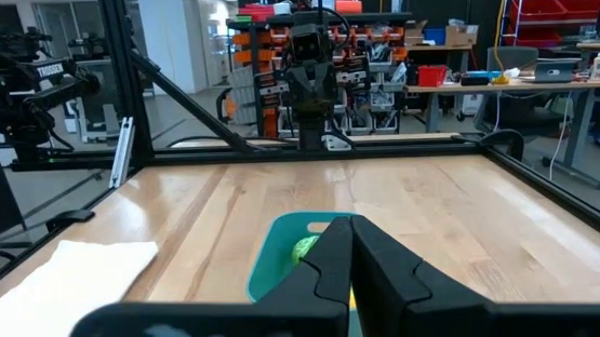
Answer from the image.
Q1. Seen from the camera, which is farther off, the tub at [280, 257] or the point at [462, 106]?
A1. The point at [462, 106]

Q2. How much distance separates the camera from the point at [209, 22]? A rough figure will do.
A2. 5.0m

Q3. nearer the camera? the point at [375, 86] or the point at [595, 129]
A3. The point at [375, 86]

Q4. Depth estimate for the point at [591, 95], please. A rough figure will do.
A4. 2.6m

